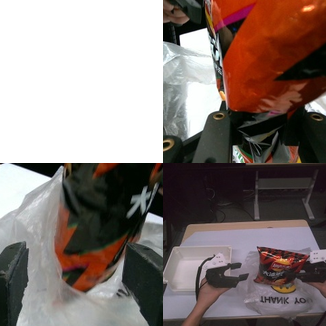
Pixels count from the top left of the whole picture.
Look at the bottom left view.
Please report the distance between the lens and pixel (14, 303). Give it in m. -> 0.075 m.
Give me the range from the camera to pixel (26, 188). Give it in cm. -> 48.5 cm.
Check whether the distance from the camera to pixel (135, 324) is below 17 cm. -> Nope.
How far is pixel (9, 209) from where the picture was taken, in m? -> 0.409 m.
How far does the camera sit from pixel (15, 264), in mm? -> 79 mm.
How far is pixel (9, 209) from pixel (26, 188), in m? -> 0.102 m.
